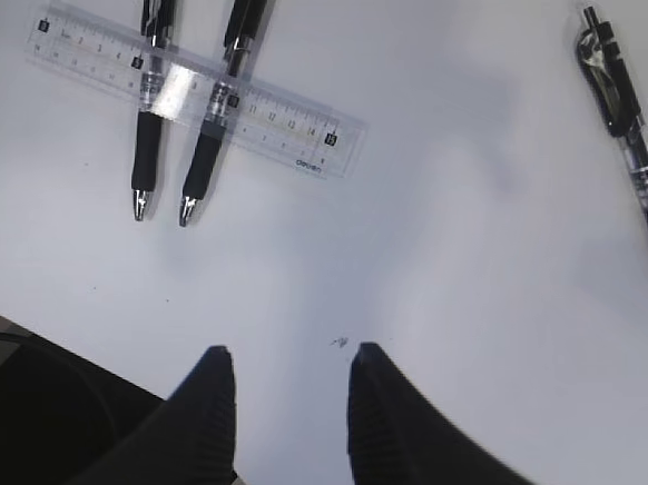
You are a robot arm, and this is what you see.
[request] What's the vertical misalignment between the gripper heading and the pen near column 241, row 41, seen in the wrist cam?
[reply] up: 5.4 cm
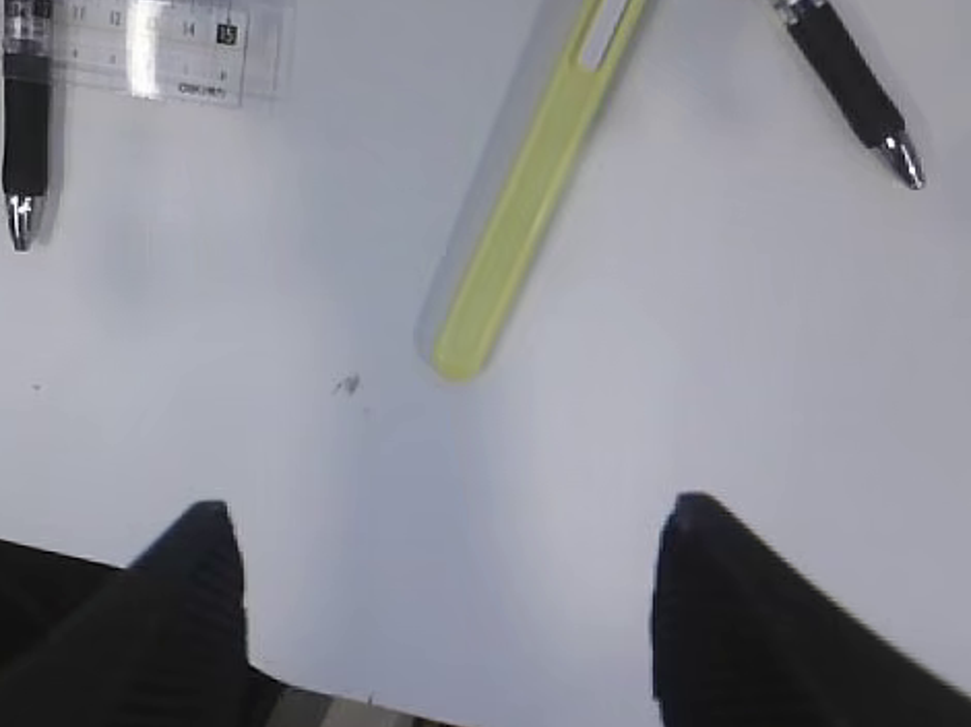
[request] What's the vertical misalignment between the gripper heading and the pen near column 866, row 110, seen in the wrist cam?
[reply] up: 1.3 cm
